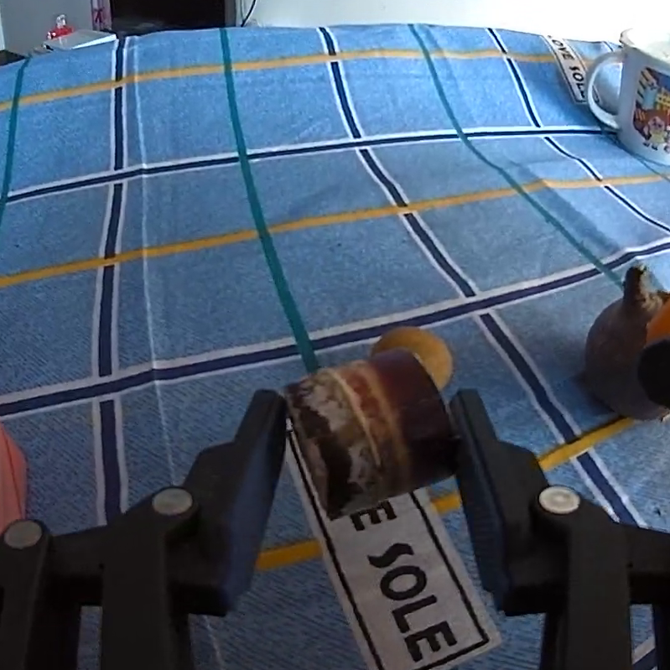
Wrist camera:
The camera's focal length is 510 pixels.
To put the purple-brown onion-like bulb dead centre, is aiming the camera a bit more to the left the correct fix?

No.

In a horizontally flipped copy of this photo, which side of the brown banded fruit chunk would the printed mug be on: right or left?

Left.

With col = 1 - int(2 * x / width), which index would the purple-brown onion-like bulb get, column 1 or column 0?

Column 0.

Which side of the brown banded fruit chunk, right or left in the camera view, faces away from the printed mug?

Left.

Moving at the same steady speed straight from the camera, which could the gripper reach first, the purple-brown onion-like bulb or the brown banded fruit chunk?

The brown banded fruit chunk.

